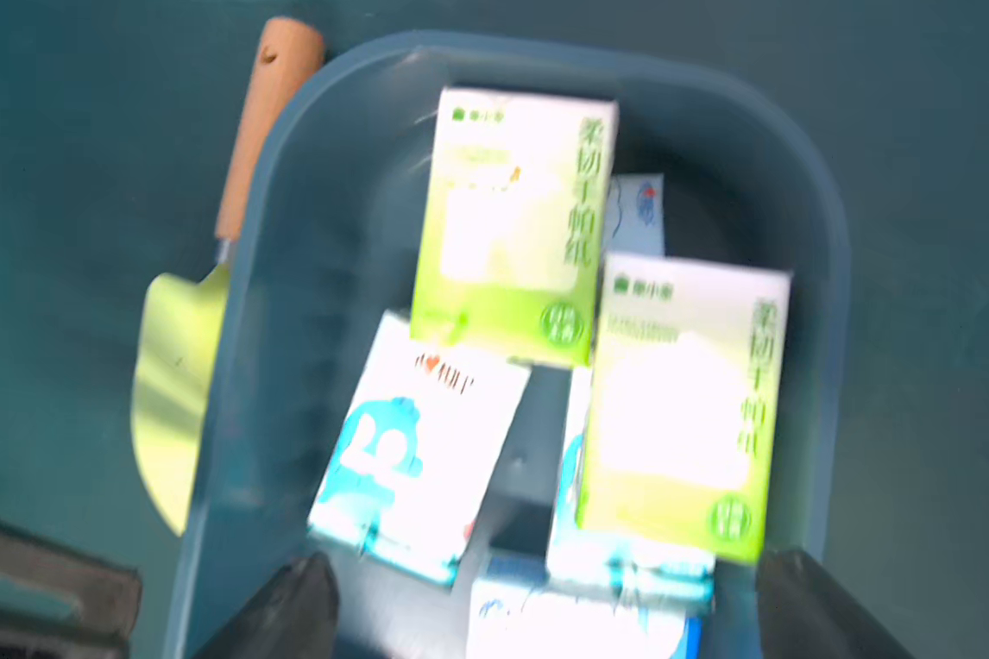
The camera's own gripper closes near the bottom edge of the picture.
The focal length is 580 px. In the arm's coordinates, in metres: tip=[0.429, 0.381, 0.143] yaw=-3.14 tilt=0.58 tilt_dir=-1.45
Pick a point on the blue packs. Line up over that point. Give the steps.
Blue packs: at (417, 444)
Going straight down, the gripper lands at: (567, 487)
Offset right in the picture ≈ -0.049 m
Offset up in the picture ≈ 0.012 m
Picture right, in the arm's axes = (cos(yaw), sin(yaw)) = (cos(-3.14), sin(-3.14)) = (-1.000, -0.002)
Picture up, in the arm's axes = (-sin(yaw), cos(yaw)) = (0.002, -1.000)
Move = offset right × picture right + offset up × picture up = -0.049 × (-1.000, -0.002) + 0.012 × (0.002, -1.000) = (0.049, -0.012) m
Target = tip + move = (0.429, 0.381) + (0.049, -0.012) = (0.478, 0.369) m
Distance to move = √(0.049² + (-0.012)²) = 0.050 m
Lined up to begin with (within 0.02 m)? 0.050 ≥ 0.02, so no
